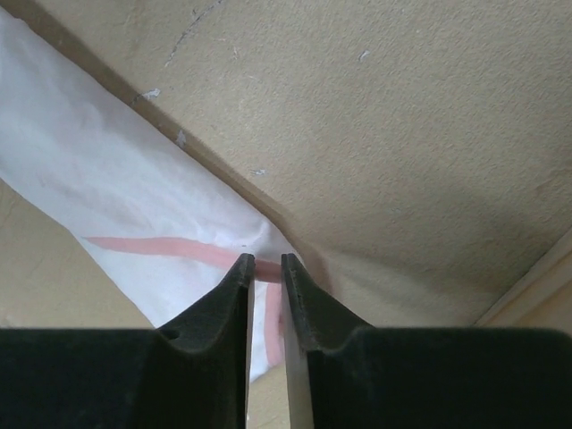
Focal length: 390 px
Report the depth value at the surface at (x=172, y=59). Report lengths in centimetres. 15.0
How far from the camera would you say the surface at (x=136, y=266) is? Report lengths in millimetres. 193
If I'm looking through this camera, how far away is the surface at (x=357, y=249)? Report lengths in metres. 0.158
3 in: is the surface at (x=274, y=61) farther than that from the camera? Yes.
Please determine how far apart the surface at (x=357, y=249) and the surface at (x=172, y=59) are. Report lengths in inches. 4.1
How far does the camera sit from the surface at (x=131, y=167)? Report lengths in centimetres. 16.6
